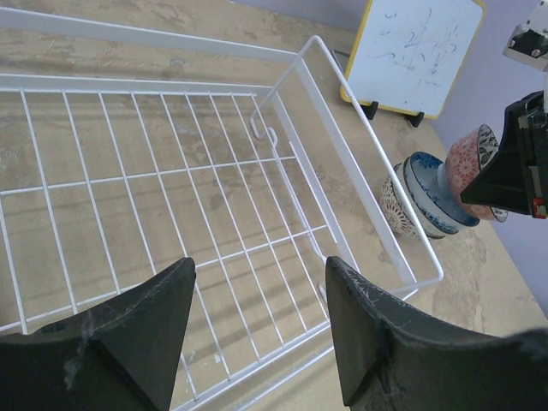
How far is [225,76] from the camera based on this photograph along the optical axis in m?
0.44

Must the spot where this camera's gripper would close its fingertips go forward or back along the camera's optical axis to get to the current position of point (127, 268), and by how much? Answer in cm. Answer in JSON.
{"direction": "forward", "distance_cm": 12.5}

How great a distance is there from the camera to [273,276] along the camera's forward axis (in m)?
0.34

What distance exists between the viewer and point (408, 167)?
0.41m

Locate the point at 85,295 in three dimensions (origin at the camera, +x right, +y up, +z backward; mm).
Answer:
(-146, -66, -249)

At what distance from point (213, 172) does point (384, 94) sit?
358 millimetres

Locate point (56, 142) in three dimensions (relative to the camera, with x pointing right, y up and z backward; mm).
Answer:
(-193, 57, -287)

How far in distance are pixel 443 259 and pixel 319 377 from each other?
30.9cm

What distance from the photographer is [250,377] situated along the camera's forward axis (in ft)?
0.94

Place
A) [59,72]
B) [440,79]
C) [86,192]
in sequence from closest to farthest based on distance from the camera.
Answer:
[86,192] → [59,72] → [440,79]

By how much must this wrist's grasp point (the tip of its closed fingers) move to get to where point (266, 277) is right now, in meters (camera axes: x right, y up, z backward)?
(-0.004, -0.046, -0.192)

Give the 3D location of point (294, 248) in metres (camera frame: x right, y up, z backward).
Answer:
(0.019, -0.045, -0.375)

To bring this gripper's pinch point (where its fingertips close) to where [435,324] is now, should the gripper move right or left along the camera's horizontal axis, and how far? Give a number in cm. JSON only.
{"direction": "right", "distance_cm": 4.4}

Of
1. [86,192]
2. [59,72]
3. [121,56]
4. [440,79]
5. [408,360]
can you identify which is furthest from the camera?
[440,79]

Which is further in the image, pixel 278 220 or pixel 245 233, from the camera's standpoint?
pixel 278 220

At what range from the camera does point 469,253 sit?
575mm

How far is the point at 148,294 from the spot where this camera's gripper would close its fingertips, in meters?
0.06

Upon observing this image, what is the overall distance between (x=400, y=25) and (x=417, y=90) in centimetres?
13.6

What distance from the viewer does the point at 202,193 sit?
1.125 feet

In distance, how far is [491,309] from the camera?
21.10 inches

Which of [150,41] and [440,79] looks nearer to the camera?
[150,41]

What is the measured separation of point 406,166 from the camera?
1.375ft

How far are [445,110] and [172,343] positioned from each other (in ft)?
2.56

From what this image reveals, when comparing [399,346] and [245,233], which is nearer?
[399,346]

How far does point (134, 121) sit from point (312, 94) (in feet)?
0.60

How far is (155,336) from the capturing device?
9.9 centimetres

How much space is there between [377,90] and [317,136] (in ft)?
0.51
